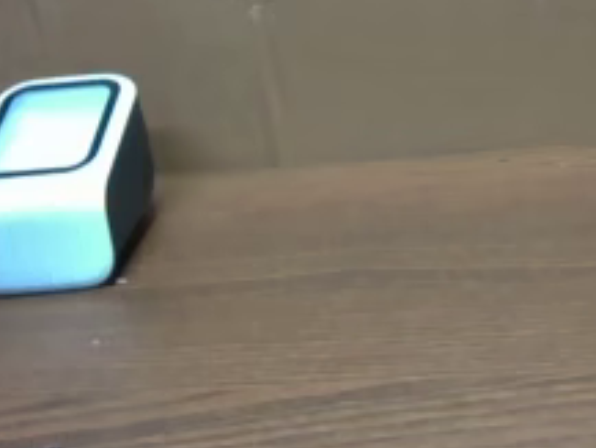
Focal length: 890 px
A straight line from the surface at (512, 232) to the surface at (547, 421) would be 6.7 inches long.
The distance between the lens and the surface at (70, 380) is 18.4 inches.
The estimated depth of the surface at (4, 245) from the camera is 21.1 inches.
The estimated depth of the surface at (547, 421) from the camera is 14.4 inches.
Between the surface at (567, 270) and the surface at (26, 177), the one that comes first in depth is the surface at (567, 270).
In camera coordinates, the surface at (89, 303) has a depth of 20.9 inches.
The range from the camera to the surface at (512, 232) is 20.3 inches.
